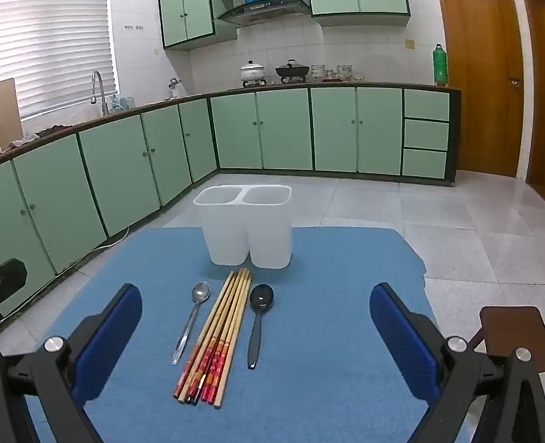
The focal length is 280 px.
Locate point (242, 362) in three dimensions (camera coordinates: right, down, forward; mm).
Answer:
(-33, 169, 301)

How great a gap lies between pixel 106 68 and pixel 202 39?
0.98 m

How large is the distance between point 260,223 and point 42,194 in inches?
52.57

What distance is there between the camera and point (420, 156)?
74.03 inches

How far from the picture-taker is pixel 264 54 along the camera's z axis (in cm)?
240.0

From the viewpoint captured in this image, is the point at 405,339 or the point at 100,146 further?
the point at 100,146

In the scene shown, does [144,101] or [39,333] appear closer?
[39,333]

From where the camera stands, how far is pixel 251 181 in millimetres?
2333

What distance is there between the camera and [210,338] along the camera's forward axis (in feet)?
1.09

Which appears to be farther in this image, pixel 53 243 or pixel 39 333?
pixel 53 243

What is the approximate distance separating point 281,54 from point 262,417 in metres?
2.79

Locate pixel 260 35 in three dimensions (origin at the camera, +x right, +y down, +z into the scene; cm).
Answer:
(-9.0, -184.9, 230.8)

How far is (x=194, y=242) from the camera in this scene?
1.817ft

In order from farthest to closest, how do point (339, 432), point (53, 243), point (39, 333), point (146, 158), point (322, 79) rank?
point (322, 79) → point (146, 158) → point (53, 243) → point (39, 333) → point (339, 432)

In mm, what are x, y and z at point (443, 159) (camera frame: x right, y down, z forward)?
(1328, -461, 1808)

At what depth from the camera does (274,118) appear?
219.0 centimetres

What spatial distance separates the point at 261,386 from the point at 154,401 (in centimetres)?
12.5

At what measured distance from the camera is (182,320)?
0.36 metres

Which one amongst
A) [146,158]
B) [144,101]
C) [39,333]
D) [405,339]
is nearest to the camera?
[405,339]

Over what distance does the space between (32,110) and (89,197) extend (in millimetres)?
858

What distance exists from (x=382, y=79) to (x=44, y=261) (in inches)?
113.41

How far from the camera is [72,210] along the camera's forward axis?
1.25 metres

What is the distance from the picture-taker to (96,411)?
0.22 metres
